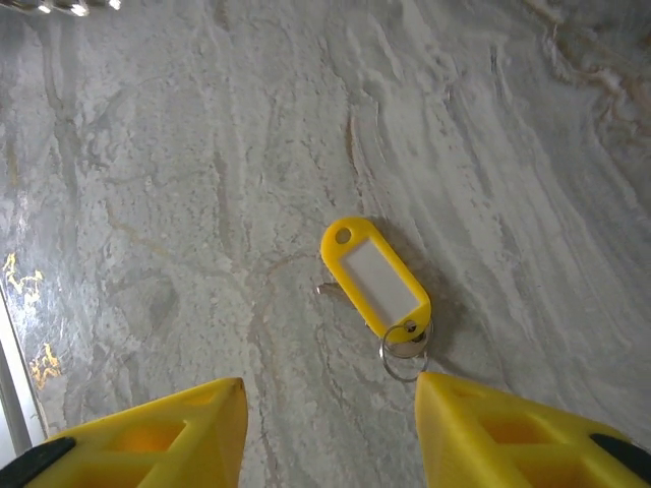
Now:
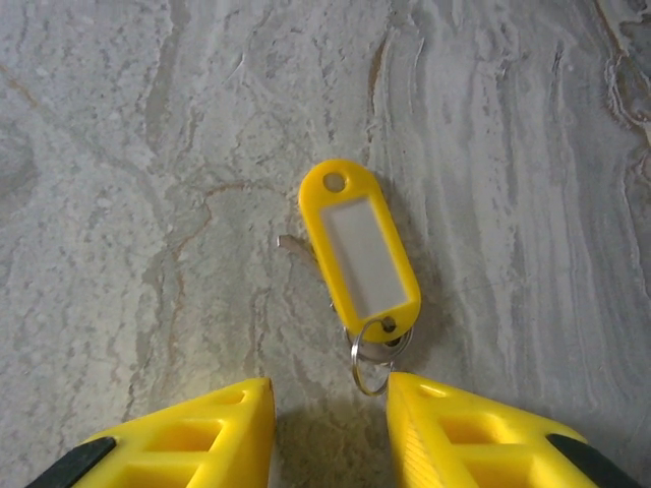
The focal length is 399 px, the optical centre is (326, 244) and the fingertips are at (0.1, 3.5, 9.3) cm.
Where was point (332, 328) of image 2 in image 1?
[373, 340]
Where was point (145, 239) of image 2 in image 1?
[242, 315]
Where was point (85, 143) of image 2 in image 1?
[195, 268]
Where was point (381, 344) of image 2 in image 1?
[410, 342]
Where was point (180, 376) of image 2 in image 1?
[285, 397]
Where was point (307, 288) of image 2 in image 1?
[348, 316]
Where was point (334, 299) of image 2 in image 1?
[364, 318]
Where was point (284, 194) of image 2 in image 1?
[314, 256]
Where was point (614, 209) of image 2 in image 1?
[593, 163]
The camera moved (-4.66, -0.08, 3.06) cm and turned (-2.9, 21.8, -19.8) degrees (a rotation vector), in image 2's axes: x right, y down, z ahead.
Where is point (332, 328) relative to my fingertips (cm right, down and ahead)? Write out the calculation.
Match in image 1: (373, 340)
Lens distortion: small
With the camera's turn undone = (373, 340) rotated by (2.9, -21.8, 19.8) degrees = (188, 306)
Parallax in x = 188 - 332 = -144 px
Pixels from centre = 188 - 326 = -138 px
Depth = (focal length · move right - pixels from centre · move ahead) / parallax = (399 · (-4.66) - (-138) · 3.06) / (-144) = (-1859.34 - (-422.28)) / (-144) = -1437.06 / (-144) = 10.0 cm
Right of the camera = (x - centre x) · depth / focal length = (332 - 326) · 10.0 / 399 = 0.2 cm
Down from the camera = (y - centre y) · depth / focal length = (328 - 244) · 10.0 / 399 = 2.1 cm
Offset = (right, down, depth) - fingertips = (0.2, 2.1, 10.0) - (0.1, 3.5, 9.3) = (0.1, -1.4, 0.7) cm
Between the fingers? maybe
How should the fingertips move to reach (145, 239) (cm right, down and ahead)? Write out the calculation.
Match in image 1: (242, 315)
Lens distortion: small
With the camera's turn undone = (242, 315) rotated by (2.9, -21.8, 19.8) degrees = (44, 238)
Parallax in x = 44 - 145 = -101 px
Pixels from centre = 44 - 326 = -282 px
Depth = (focal length · move right - pixels from centre · move ahead) / parallax = (399 · (-4.66) - (-282) · 3.06) / (-101) = (-1859.34 - (-862.92)) / (-101) = -996.42 / (-101) = 9.9 cm
Right of the camera = (x - centre x) · depth / focal length = (145 - 326) · 9.9 / 399 = -4.5 cm
Down from the camera = (y - centre y) · depth / focal length = (239 - 244) · 9.9 / 399 = -0.1 cm
Offset = (right, down, depth) - fingertips = (-4.5, -0.1, 9.9) - (0.1, 3.5, 9.3) = (-4.6, -3.6, 0.6) cm
Between the fingers? no
